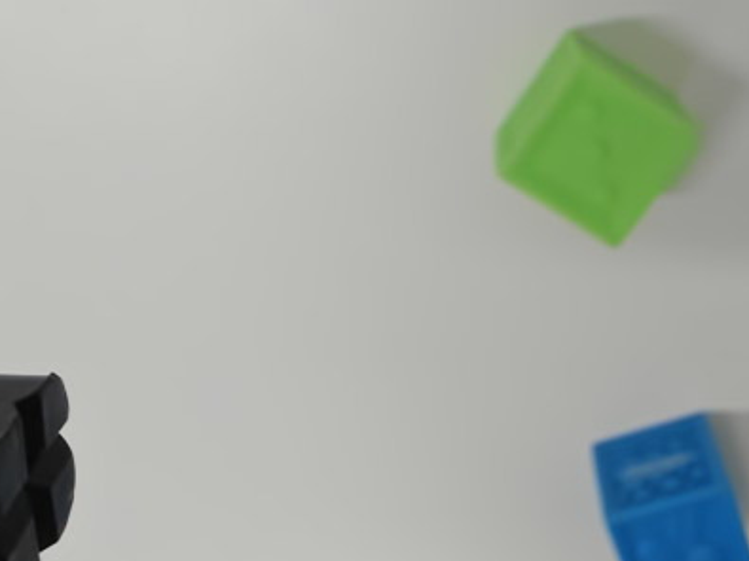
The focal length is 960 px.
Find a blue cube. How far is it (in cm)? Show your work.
Pixel: (674, 525)
Edges: (611, 536), (738, 499)
Span in pixels = sqrt((738 - 611)^2 + (536 - 499)^2) = 132 px
Actual span ≈ 5.4 cm
Distance = focal length * actual span / span in pixels = 960 * 5.4 / 132 = 39.3 cm
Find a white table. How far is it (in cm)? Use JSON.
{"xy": [190, 74], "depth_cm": 39.5}
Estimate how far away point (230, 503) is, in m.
0.455
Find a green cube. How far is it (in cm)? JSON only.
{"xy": [596, 135], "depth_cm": 34.6}
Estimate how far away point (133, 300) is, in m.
0.426
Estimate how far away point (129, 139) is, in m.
0.404
